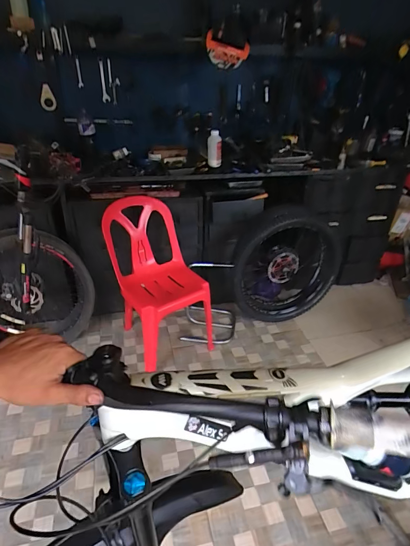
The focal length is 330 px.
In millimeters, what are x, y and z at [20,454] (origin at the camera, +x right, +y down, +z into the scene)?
(-751, 740, 1362)

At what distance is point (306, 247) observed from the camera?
2048 millimetres

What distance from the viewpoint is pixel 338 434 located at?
0.293 metres

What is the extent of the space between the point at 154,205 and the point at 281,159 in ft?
2.425

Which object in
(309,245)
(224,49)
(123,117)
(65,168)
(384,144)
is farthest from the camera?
(384,144)

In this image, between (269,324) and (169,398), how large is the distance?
67.72 inches

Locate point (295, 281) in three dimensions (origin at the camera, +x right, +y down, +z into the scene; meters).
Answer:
(0.634, 0.057, 2.332)

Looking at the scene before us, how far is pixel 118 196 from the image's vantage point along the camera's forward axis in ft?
5.532

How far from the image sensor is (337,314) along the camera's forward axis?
7.481ft

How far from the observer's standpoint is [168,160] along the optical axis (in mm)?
1945

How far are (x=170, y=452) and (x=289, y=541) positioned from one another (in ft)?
1.714

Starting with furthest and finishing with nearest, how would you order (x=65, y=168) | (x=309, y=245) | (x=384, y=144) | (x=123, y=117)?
1. (x=384, y=144)
2. (x=309, y=245)
3. (x=123, y=117)
4. (x=65, y=168)

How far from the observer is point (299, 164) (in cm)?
188.5

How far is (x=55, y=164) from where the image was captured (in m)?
1.155

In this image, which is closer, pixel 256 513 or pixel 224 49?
pixel 256 513

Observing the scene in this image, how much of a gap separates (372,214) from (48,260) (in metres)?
1.964

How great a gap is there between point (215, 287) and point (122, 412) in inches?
66.52

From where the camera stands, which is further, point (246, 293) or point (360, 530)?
point (246, 293)

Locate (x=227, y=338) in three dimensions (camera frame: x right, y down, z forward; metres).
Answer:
(0.131, 0.385, 1.950)

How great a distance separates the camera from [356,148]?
228.1cm

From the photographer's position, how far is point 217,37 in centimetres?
149.3

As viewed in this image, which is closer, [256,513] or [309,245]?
[256,513]

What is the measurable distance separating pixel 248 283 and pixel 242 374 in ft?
4.799
